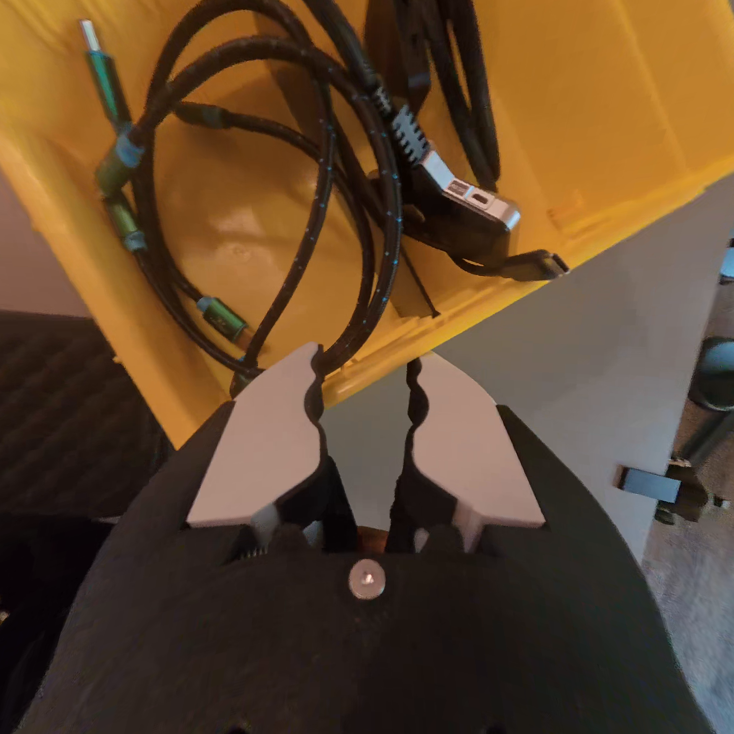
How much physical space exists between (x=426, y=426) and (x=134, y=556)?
0.222ft

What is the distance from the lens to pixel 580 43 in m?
0.151

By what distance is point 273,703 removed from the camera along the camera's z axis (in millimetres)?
38

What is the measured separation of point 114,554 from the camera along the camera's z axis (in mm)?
56

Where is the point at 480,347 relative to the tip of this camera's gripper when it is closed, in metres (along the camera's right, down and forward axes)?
(0.083, -0.006, 0.080)

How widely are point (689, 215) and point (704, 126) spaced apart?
0.452 ft

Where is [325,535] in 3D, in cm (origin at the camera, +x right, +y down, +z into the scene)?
(-2.7, 11.0, 20.2)

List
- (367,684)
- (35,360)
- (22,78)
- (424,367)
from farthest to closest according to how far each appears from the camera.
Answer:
(35,360), (22,78), (424,367), (367,684)

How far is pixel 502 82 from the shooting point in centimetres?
18.4

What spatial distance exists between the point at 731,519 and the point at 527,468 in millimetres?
1660

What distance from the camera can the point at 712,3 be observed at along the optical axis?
0.388 feet

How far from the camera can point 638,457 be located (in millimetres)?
240

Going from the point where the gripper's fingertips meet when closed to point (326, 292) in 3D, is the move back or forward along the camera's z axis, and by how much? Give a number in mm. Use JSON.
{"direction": "forward", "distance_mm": 62}

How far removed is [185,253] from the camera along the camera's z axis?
0.198 meters

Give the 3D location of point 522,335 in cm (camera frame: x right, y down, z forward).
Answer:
(11.4, -2.3, 22.6)

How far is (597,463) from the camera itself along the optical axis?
23.7 centimetres

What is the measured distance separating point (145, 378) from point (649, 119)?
26.6 centimetres

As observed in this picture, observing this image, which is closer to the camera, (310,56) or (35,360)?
(310,56)

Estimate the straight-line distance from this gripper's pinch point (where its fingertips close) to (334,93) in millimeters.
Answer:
146

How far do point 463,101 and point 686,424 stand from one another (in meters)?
1.436

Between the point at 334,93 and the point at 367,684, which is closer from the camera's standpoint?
the point at 367,684

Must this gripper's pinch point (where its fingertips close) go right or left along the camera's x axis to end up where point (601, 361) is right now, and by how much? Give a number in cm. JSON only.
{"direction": "right", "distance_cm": 17.7}

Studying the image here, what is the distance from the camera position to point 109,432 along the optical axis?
0.621ft

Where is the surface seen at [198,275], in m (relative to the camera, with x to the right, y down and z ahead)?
(-0.110, -0.059, 0.200)

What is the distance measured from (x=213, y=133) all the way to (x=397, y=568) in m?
0.252

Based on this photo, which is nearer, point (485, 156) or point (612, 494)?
point (485, 156)

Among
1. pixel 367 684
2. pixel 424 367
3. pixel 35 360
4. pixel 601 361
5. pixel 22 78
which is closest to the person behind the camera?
pixel 367 684
